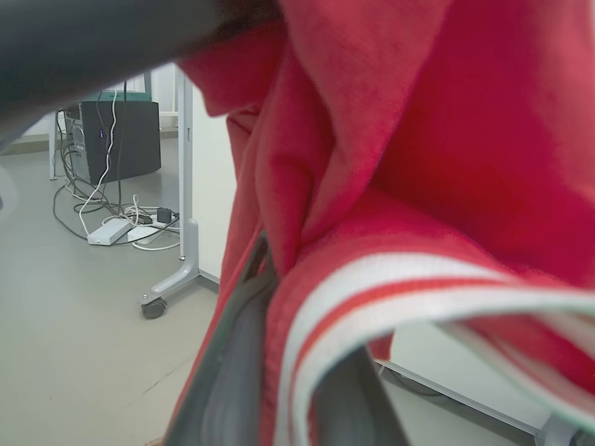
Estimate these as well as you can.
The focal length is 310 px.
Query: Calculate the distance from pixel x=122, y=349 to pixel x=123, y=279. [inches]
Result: My estimate is 12.3 in.
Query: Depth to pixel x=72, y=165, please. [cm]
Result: Estimated at 172.1 cm.
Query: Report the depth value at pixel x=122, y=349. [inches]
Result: Somewhere near 29.1 in.
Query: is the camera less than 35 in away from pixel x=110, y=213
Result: no
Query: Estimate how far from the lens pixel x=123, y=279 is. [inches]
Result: Close to 38.9 in.
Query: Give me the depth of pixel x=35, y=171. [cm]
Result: Maybe 182.0 cm.
